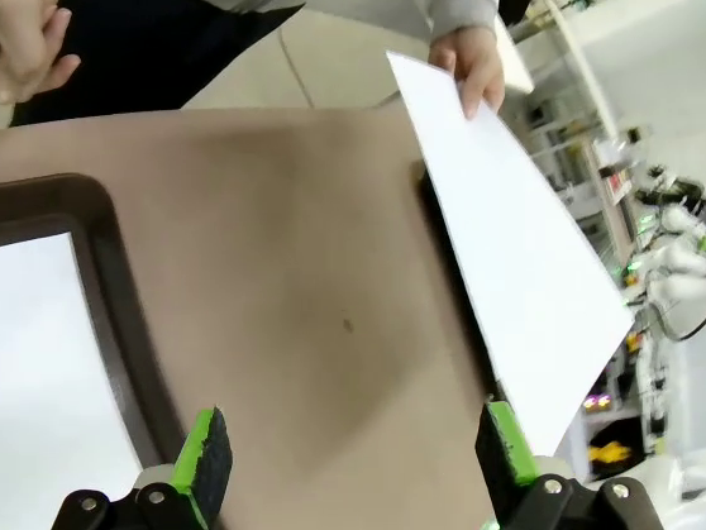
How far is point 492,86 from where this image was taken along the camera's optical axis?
0.41 metres

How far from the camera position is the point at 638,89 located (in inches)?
146.77

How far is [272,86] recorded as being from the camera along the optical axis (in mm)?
1763

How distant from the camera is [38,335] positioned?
0.25 meters

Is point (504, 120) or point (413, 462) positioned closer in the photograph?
point (413, 462)

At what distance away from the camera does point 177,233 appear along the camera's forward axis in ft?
1.16

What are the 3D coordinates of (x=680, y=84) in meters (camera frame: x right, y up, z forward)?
(3.213, 1.792, 3.428)

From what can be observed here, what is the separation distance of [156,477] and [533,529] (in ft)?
0.30

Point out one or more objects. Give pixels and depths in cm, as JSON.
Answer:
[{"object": "held sheet", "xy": [514, 271], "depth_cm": 32.3}]

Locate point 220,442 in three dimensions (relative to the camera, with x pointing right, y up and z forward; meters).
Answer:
(-0.042, -0.056, 0.134)

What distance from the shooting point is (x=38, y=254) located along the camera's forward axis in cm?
26.1

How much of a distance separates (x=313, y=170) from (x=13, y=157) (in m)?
0.30

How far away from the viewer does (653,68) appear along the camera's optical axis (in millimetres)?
3548

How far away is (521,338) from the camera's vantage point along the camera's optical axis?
299 millimetres

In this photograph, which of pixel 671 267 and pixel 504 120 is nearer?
pixel 671 267

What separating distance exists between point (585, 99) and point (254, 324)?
4.49 metres

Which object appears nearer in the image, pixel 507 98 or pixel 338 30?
pixel 338 30

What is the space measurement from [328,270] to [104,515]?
1.256 feet
